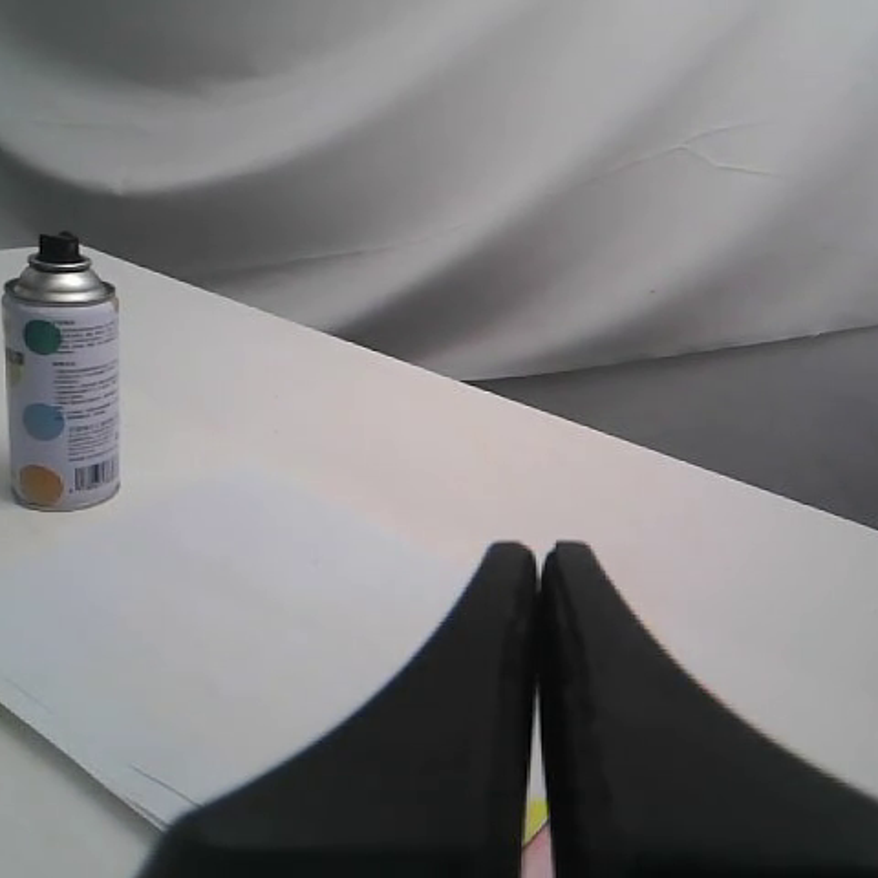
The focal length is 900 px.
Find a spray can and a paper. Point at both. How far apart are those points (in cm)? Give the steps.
Spray can: pixel (61, 311), depth ≈ 51.2 cm
Paper: pixel (187, 641), depth ≈ 44.7 cm
Gap in the image plane ≈ 19.3 cm
Depth gap = 51.2 - 44.7 = 6.5 cm
Distance = √(gap in the image plane² + depth gap²) = √(19.3² + 6.5²) = 20.4 cm
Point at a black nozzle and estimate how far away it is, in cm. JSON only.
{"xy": [57, 247], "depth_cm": 52.0}
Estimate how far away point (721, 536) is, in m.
0.636
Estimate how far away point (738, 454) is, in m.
1.027
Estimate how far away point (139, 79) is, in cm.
133.7
